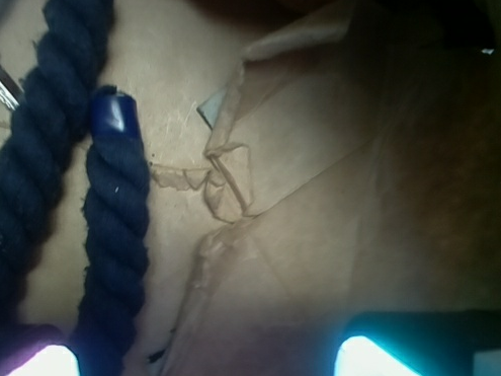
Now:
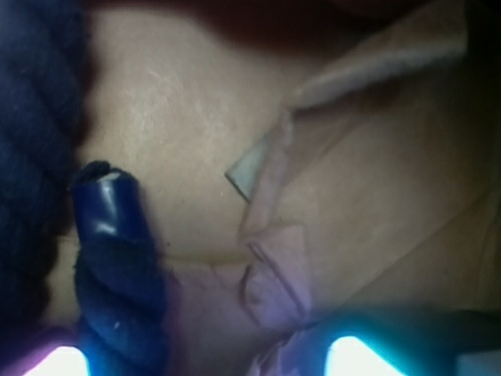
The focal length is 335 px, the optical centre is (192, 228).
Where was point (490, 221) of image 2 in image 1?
[374, 157]
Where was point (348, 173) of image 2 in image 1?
[280, 116]
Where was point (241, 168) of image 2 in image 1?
[208, 105]
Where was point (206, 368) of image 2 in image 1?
[174, 246]
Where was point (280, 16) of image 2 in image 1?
[243, 5]
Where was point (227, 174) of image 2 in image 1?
[198, 109]
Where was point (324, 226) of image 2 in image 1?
[262, 150]
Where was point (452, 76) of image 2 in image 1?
[354, 58]
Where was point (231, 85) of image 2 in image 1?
[205, 47]
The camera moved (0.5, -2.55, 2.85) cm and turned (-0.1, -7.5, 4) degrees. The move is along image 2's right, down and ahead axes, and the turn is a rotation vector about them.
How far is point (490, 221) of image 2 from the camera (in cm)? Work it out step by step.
Match in image 1: (374, 157)
Lens distortion: too large to triangulate
Estimated depth ≈ 6.7 cm
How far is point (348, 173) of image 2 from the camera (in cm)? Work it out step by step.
Match in image 1: (280, 116)
Lens distortion: small
Corrected for the turn = (280, 116) rotated by (0.1, 7.5, -4) degrees = (320, 103)
Disparity in y = 103 - 173 = -70 px
Pixels from centre = 103 - 228 = -125 px
Depth = (focal length * move down - pixels from centre * move ahead) / disparity = (335 * (-2.55) - (-125) * 2.85) / (-70) = (-854.25 - (-356.25)) / (-70) = -498 / (-70) = 7.1 cm
